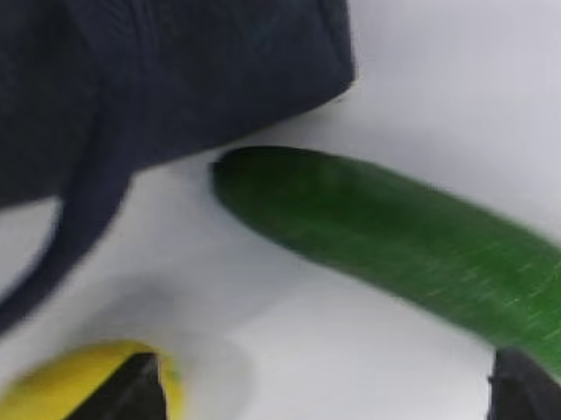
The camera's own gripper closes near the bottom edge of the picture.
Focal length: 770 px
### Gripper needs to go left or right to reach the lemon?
Left

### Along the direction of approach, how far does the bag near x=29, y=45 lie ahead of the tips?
About 9.6 cm

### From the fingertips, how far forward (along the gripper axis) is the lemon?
About 11.2 cm

